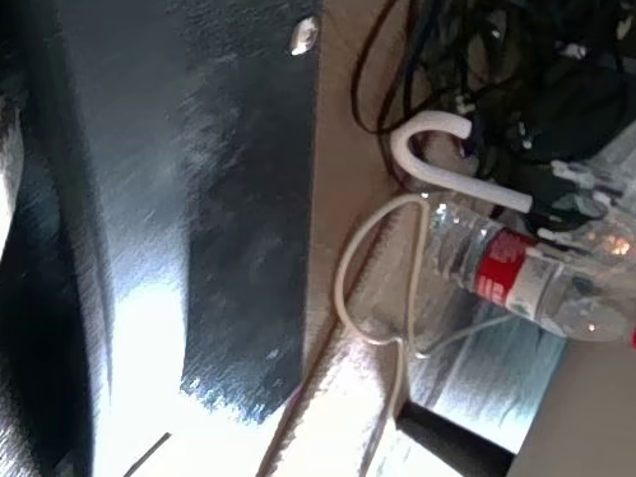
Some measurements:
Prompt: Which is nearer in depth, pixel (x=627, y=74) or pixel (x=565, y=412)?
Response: pixel (x=627, y=74)

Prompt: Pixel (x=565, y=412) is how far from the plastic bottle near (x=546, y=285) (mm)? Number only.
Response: 132

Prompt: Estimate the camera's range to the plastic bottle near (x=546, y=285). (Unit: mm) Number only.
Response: 696

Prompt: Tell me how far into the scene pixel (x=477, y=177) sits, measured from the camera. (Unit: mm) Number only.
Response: 656

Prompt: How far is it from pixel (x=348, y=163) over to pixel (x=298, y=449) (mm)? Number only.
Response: 262

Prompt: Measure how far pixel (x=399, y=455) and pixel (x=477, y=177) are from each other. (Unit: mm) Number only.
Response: 386

